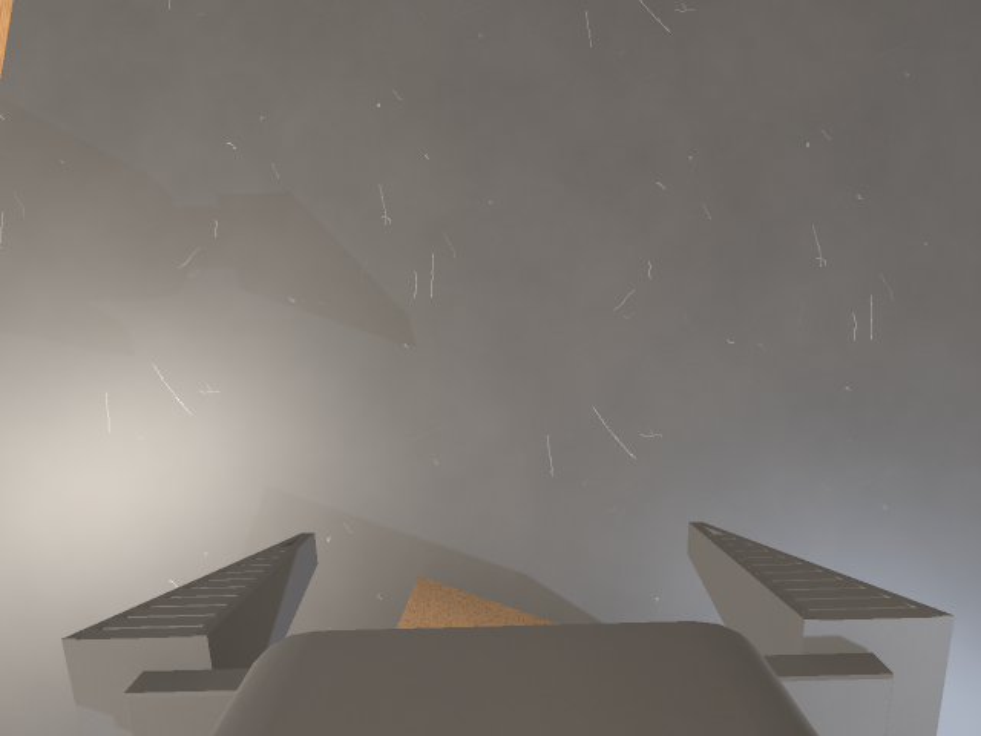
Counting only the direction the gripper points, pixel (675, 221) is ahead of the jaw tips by 112 mm.
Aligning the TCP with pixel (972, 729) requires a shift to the right.
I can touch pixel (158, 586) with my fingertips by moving 153 mm left, 62 mm down and 70 mm forward.
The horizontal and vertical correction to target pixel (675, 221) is 83 mm right and 101 mm up.
